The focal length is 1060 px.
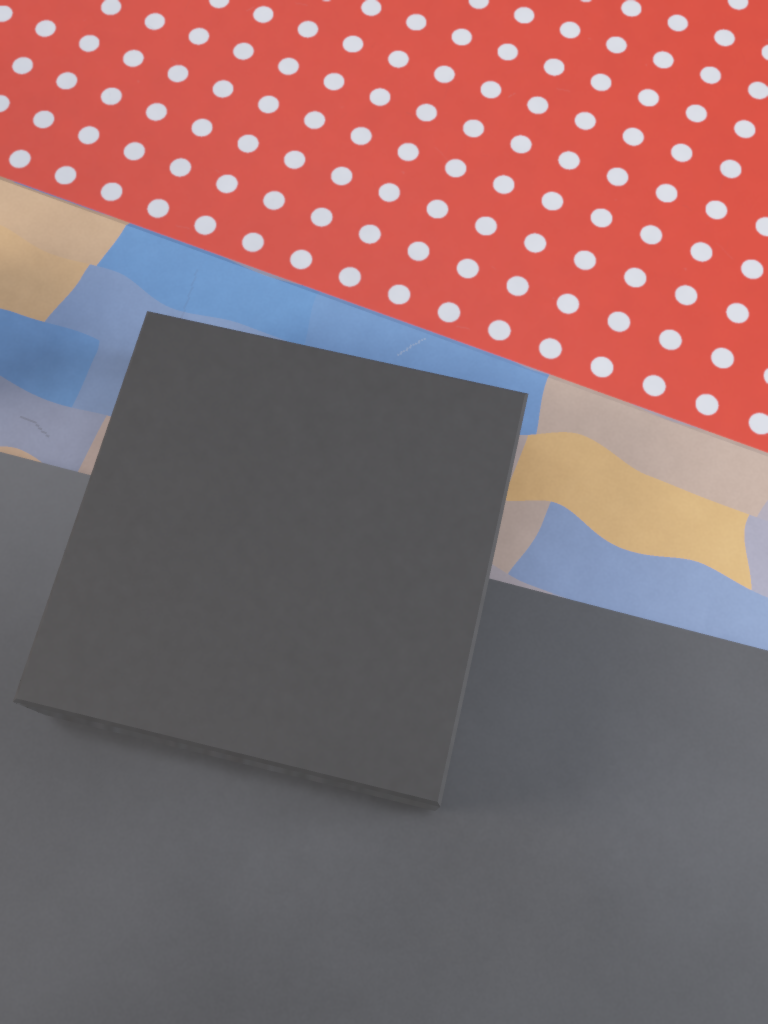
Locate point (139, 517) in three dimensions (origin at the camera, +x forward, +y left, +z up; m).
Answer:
(0.231, 0.054, -0.001)

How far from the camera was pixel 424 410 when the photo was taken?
0.239m

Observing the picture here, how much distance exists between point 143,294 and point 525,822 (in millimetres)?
163

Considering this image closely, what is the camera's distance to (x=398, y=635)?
0.223 m

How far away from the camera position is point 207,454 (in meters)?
0.236

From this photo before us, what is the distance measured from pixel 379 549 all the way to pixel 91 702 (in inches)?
2.68

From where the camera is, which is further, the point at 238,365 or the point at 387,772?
the point at 238,365

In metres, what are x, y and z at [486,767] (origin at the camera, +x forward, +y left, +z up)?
(0.238, -0.023, -0.058)

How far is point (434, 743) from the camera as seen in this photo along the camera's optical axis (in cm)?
21.6

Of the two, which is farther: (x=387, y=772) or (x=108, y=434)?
(x=108, y=434)

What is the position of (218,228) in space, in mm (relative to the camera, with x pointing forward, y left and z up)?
(1166, 183, 313)

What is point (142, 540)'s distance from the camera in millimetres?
229

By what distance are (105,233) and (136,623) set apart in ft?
0.379

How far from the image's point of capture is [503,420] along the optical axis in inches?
9.38

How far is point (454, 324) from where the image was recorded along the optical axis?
1131mm

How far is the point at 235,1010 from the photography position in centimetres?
22.3

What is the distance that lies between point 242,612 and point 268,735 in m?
0.027

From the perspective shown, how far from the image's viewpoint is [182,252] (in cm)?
28.0

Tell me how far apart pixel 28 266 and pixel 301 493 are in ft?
0.351

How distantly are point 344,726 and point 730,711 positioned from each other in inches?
3.59
